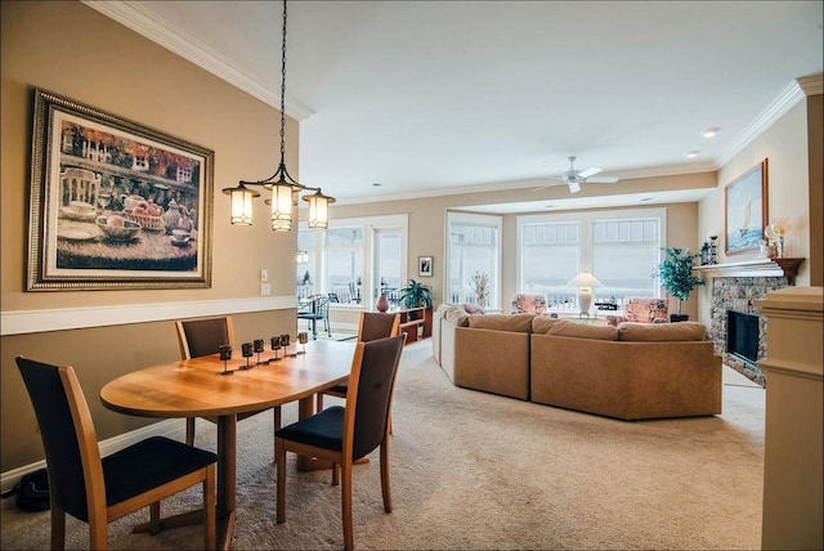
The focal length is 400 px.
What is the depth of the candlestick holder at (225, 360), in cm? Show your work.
Endpoints: (224, 345), (227, 375)
Physical size ≈ 16.3 cm
Size in the image = √((227 − 224)² + (375 − 345)²) = 30 px
Depth = focal length × physical size ÷ size in the image = 400 × 16.3 ÷ 30 = 217.3 cm
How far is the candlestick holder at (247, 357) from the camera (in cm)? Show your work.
Endpoints: (247, 342), (246, 369)
Physical size ≈ 15.3 cm
Size in the image = √((247 − 246)² + (369 − 342)²) = 27 px
Depth = focal length × physical size ÷ size in the image = 400 × 15.3 ÷ 27 = 226.7 cm
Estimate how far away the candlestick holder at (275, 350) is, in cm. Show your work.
Endpoints: (276, 336), (275, 360)
Physical size ≈ 15.1 cm
Size in the image = √((276 − 275)² + (360 − 336)²) = 24 px
Depth = focal length × physical size ÷ size in the image = 400 × 15.1 ÷ 24 = 251.7 cm
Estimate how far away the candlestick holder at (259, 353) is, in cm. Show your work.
Endpoints: (258, 338), (263, 364)
Physical size ≈ 15.8 cm
Size in the image = √((263 − 258)² + (364 − 338)²) = 26 px
Depth = focal length × physical size ÷ size in the image = 400 × 15.8 ÷ 26 = 243.1 cm
